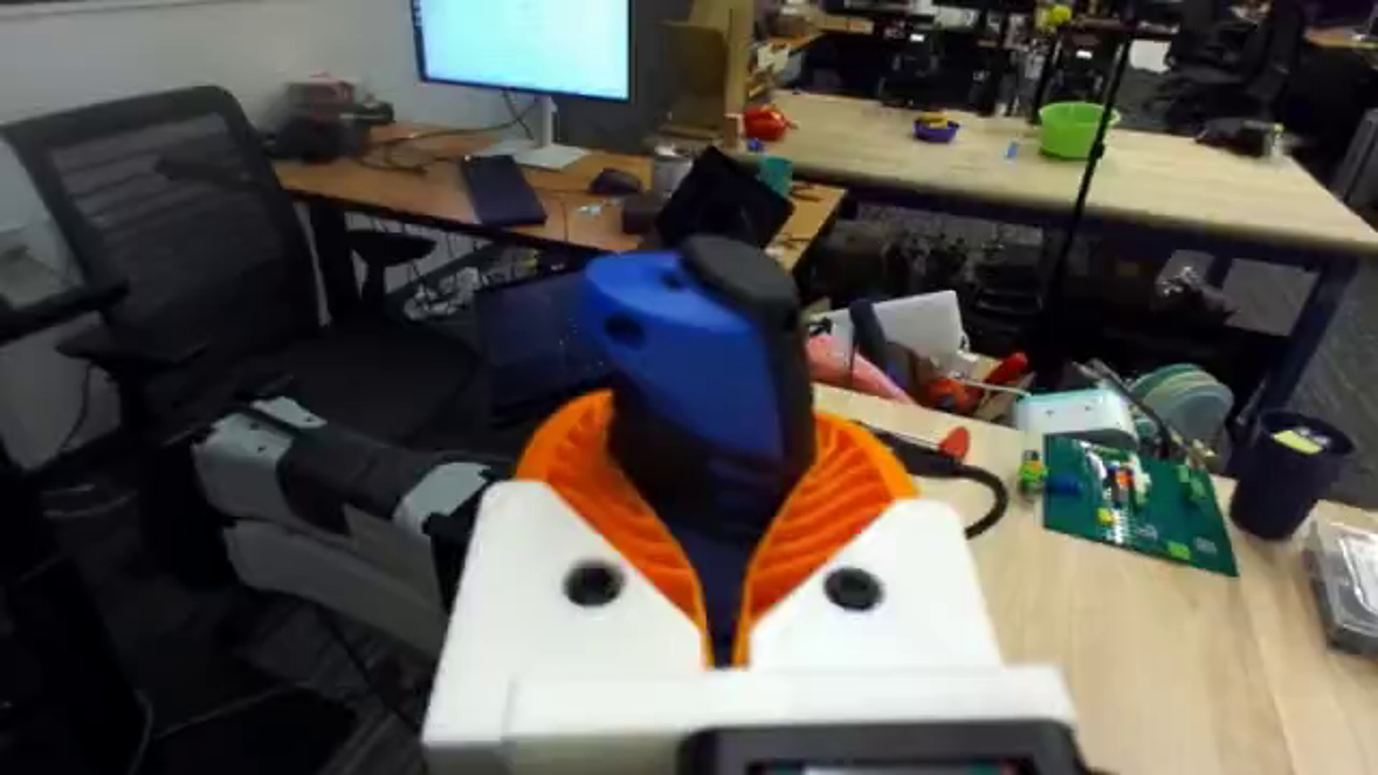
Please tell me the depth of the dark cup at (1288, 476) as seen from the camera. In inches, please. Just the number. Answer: 27.4
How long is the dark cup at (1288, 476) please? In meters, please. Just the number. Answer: 0.121
